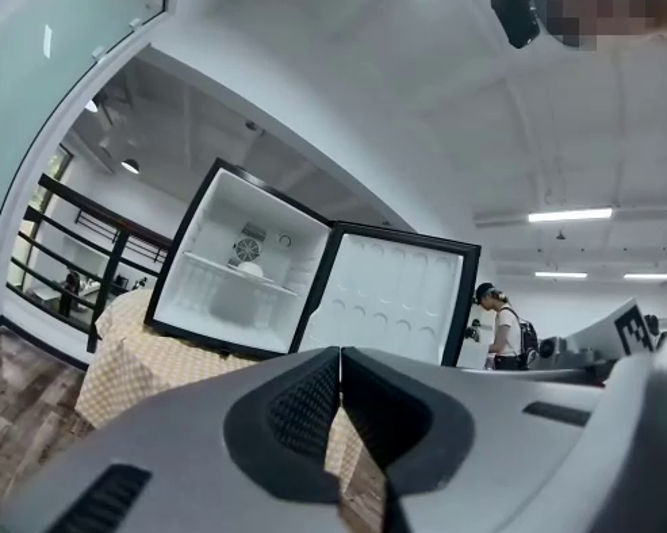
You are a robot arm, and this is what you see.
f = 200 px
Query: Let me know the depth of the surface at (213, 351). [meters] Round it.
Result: 0.48 m
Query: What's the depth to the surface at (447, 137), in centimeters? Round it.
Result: 236 cm
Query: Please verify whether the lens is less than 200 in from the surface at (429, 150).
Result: yes
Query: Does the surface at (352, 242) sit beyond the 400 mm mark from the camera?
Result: yes
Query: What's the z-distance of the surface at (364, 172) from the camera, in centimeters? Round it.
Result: 193 cm
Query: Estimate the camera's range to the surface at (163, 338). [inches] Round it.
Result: 16 in
